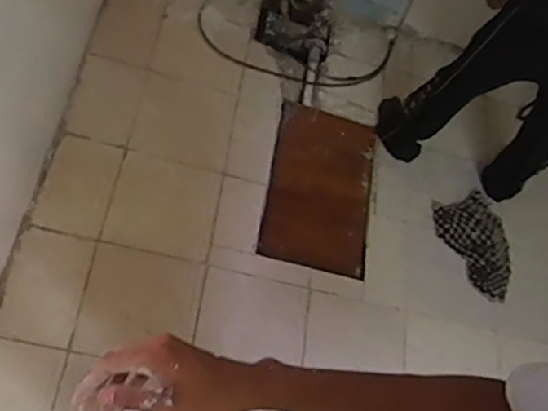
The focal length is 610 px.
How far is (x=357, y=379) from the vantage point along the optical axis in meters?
0.549

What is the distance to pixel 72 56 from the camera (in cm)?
182.2

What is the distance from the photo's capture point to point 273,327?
1681mm

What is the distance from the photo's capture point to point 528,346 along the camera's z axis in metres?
1.865

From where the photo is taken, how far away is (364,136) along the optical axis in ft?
6.877

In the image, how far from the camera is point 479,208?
2069 millimetres

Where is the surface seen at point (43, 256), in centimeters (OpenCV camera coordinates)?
(-58.6, 13.0, 154.7)

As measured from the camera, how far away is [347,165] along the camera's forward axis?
6.631ft

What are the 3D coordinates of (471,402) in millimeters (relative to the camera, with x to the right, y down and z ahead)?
(169, 169, 531)

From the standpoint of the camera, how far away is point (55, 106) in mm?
1731

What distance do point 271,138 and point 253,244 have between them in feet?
1.267

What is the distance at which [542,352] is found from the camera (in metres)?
1.895

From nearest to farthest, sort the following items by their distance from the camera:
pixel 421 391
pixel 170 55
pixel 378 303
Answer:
pixel 421 391 → pixel 378 303 → pixel 170 55

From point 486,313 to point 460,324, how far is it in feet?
0.342

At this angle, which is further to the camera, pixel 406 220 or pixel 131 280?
pixel 406 220

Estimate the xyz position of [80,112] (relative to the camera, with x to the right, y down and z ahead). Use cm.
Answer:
(-57.8, -27.6, 181.7)

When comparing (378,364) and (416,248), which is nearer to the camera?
(378,364)

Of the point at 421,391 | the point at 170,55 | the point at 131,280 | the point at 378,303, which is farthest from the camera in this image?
the point at 170,55

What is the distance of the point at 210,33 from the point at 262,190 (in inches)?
23.95

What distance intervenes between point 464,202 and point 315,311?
67.8 centimetres

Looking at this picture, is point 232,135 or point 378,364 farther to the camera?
point 232,135

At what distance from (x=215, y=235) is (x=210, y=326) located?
0.265m

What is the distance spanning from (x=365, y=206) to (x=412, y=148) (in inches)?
11.83
